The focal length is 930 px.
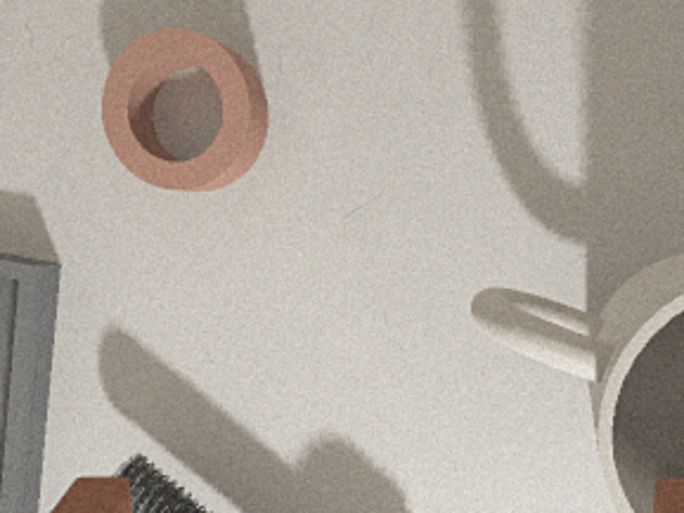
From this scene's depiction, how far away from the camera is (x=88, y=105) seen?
0.33 metres

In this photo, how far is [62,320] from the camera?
337 mm

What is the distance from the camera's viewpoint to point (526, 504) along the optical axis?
0.30 m

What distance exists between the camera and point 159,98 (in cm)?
32.5

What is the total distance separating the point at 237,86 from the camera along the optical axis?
29.8cm

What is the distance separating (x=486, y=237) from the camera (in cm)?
30.1

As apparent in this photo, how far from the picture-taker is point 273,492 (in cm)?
32.2

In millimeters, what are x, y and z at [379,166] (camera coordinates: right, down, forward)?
(13, -29, 308)

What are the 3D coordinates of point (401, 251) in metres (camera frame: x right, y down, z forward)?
(0.020, -0.001, 0.308)

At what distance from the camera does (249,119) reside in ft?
0.98

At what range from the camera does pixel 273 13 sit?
1.031ft
